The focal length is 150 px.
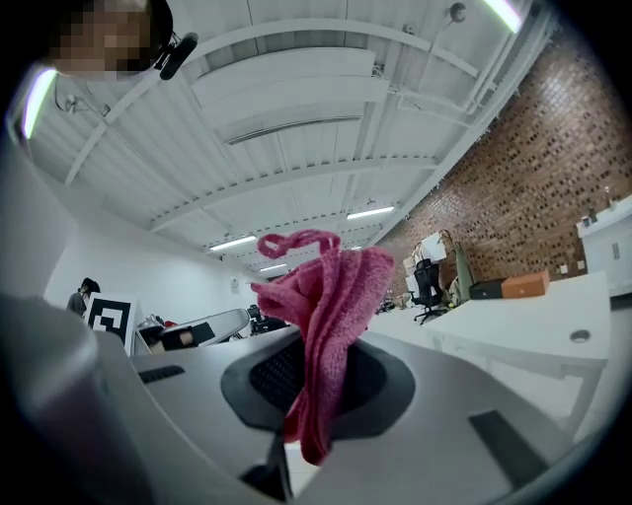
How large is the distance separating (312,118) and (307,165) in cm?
96.1

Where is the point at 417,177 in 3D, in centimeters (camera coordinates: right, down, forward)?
(222.7, -171.3, 279.7)

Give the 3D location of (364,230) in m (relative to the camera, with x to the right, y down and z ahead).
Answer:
(1.776, -0.855, 5.579)

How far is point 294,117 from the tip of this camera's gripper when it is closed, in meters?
1.685

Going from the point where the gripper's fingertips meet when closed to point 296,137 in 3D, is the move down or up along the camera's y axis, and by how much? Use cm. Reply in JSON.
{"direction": "up", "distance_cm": 152.2}

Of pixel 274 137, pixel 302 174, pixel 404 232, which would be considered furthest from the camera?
pixel 404 232

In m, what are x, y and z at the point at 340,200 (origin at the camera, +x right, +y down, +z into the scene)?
(0.492, -1.204, 3.329)

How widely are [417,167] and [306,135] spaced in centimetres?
207.5

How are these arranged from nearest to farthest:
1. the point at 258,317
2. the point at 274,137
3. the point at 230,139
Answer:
the point at 230,139 → the point at 274,137 → the point at 258,317

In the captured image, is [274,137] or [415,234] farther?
[415,234]

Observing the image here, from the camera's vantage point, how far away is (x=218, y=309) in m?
3.645

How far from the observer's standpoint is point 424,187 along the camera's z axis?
2.766m

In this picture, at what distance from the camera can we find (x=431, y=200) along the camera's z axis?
269.0 centimetres

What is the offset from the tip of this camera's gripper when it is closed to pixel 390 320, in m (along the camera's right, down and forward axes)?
(1.744, 1.599, 3.117)

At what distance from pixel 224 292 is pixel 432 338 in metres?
5.104

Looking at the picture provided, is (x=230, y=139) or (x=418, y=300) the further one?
(x=418, y=300)

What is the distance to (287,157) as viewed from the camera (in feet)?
6.184

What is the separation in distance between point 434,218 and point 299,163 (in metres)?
2.956

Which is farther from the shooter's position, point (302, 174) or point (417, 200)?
point (417, 200)

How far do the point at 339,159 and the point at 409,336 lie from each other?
307.0 cm

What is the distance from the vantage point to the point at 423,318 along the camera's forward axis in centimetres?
250.8

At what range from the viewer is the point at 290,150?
1782 mm

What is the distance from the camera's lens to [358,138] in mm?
1780

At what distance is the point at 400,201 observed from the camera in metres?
3.842

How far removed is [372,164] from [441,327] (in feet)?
8.117

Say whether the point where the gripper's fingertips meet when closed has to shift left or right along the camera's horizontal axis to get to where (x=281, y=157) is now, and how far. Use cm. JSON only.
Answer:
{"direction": "left", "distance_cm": 51.9}

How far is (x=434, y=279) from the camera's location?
2226mm
